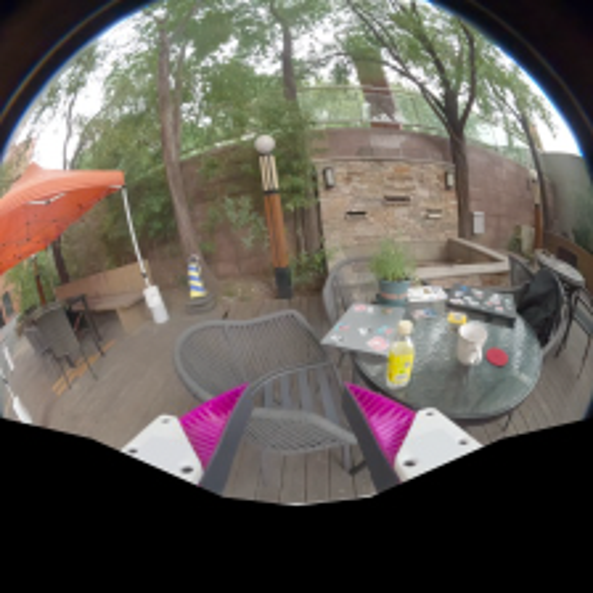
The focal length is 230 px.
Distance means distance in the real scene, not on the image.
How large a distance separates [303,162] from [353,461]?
10.592 feet

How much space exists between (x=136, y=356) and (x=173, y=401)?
1033 mm

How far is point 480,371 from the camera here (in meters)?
0.486

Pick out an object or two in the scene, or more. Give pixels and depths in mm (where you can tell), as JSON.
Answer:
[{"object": "red cup", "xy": [496, 358]}, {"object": "orange parasol", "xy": [54, 207]}, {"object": "grey metal mesh chair", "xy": [260, 350]}, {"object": "round glass table", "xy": [504, 379]}, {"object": "brick wall", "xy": [398, 186], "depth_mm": 3319}, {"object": "lamp", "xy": [273, 213], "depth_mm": 2653}]

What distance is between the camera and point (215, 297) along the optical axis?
3.428 metres

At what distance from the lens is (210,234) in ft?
11.125

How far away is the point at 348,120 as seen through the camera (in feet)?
9.844

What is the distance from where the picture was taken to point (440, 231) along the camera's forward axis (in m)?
3.541

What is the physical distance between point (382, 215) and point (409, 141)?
1599mm

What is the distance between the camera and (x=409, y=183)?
3.288m

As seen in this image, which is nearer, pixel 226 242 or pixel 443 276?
pixel 443 276

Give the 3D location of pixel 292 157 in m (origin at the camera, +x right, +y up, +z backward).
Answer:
(-0.074, 1.871, -2.748)

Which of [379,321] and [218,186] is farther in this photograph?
[218,186]

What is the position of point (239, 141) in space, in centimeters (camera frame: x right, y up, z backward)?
(-83.8, 220.3, -270.3)

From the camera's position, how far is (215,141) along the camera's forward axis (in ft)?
8.519

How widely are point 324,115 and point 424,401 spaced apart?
13.501 feet

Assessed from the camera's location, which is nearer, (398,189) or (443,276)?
(443,276)

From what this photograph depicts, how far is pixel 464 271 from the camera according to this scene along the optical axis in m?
2.142
